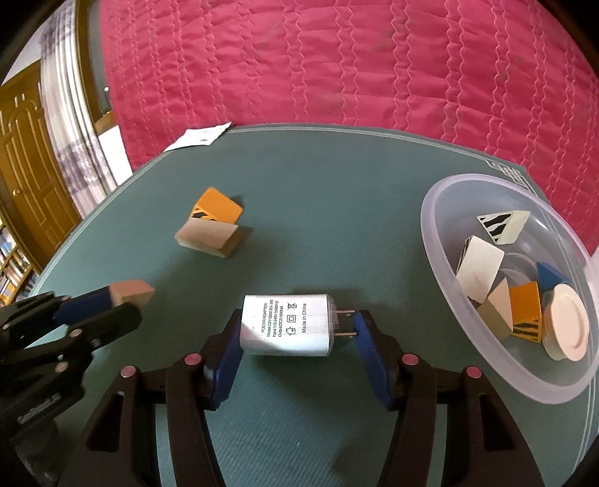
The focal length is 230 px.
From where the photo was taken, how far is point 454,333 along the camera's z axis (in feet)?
0.377

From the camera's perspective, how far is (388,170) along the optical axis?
25.1cm

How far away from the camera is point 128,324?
0.106m

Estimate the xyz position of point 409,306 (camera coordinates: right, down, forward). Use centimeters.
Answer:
(7.0, 3.4, 13.3)

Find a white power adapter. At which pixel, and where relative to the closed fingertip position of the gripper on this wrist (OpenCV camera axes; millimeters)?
(286, 324), offset (-7, -4, -27)

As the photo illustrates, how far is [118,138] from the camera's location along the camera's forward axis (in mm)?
1086

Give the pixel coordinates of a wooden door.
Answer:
[26,169]

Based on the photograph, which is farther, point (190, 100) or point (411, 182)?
point (190, 100)

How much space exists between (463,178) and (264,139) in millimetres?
314

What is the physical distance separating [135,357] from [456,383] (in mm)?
189

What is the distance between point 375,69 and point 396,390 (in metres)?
0.452

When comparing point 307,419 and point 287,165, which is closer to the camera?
point 307,419

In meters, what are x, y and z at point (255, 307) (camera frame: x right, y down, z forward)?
(-0.022, 0.026, 0.108)

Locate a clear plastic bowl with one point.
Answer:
[431,240]

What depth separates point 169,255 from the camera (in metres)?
0.190

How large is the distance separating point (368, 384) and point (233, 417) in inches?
2.99

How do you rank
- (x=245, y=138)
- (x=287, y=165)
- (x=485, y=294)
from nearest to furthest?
(x=485, y=294) → (x=287, y=165) → (x=245, y=138)

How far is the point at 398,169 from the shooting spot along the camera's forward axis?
0.252 meters

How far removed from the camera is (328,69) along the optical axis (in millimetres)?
325

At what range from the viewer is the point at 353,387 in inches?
4.15
